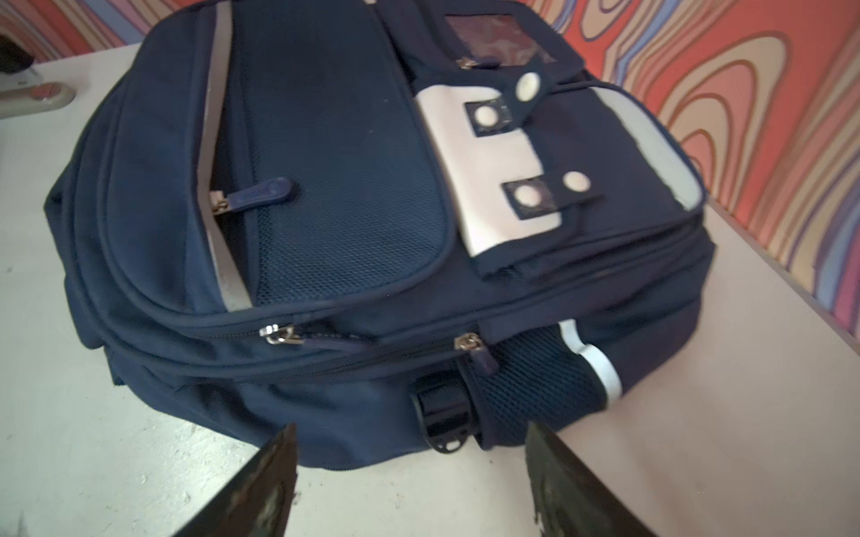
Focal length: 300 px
**how far from the backpack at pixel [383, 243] are the gripper tips right now
Report lengths in cm. Return JSON.**
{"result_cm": 8.6}

